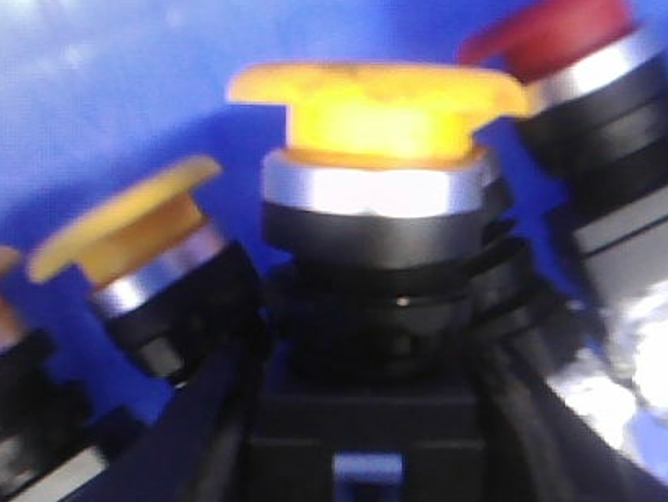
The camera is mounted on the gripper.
[request] Camera-to-red button at [570, 18] range (inches)? Number only.
[reply] 4.8
[request] What distance separates the smooth blue crate floor at [82, 58] from the camera (inches)? Number only.
[reply] 6.0
[request] Looking at this photo, is pixel [57, 296] farther from the camera than the yellow button at [368, 123]? (Y/N)
[reply] Y
[request] distance from camera to pixel [574, 293] (inches)? Number only.
[reply] 5.7
[request] Which is further into the scene, pixel [536, 380] or pixel [629, 484]?
[reply] pixel [536, 380]
[request] is pixel [443, 254] nearer to camera compared to pixel [639, 221]
(Y/N)
[reply] Y
[request] How far from the camera would you say pixel [552, 355] is (inches)? Number only.
[reply] 5.2
[request] Estimate the real-world distance between the yellow button at [368, 123] and pixel [57, 296]. Report lengths in inches. Number only.
[reply] 3.4
